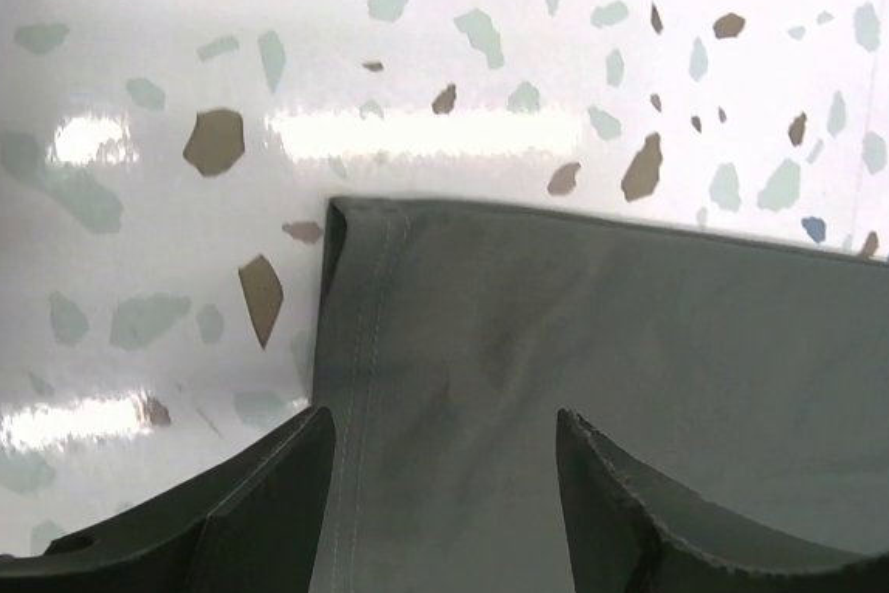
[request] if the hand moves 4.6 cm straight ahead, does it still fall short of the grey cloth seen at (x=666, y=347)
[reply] yes
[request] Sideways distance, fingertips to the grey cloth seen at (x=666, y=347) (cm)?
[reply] right by 8 cm
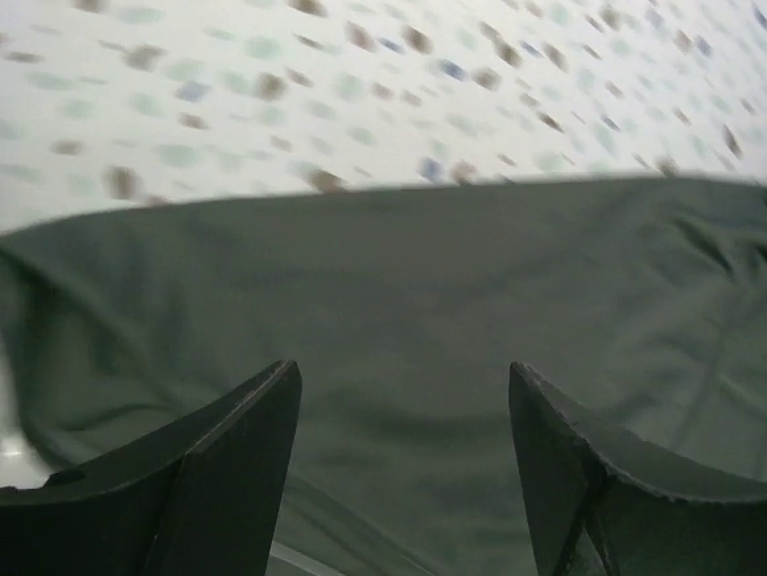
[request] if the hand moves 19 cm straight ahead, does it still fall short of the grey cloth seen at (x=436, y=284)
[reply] no
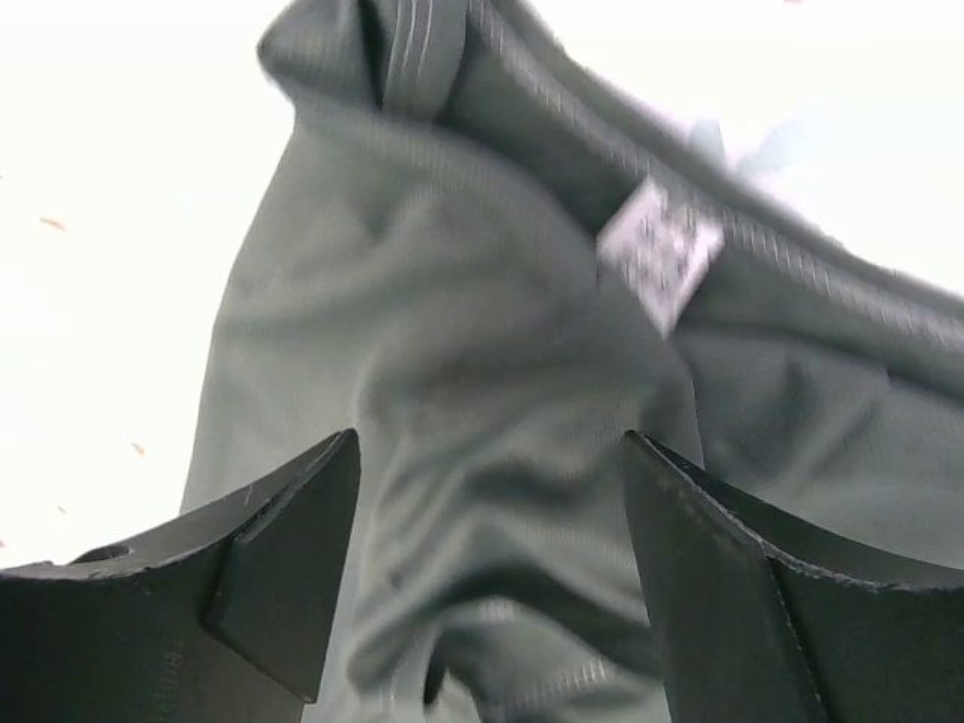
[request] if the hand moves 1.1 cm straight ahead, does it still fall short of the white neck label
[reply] yes
